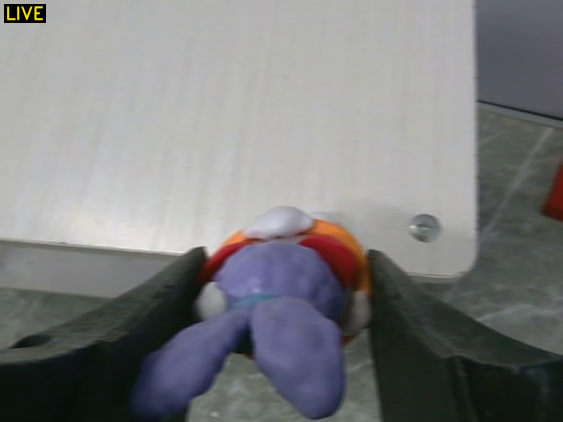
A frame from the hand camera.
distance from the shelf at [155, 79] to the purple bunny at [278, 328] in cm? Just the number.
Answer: 17.5
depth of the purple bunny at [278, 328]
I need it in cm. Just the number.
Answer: 9.0
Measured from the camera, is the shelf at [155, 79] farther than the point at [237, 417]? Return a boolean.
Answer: False
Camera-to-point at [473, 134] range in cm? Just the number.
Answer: 18.9
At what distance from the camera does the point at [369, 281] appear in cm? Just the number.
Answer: 13.2
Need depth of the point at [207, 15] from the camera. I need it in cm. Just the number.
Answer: 23.4
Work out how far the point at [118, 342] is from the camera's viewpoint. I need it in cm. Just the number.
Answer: 8.0
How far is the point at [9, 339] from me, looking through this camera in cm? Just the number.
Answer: 57.8
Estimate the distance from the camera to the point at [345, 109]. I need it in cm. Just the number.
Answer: 20.4
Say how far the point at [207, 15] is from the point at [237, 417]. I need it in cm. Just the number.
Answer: 42.2
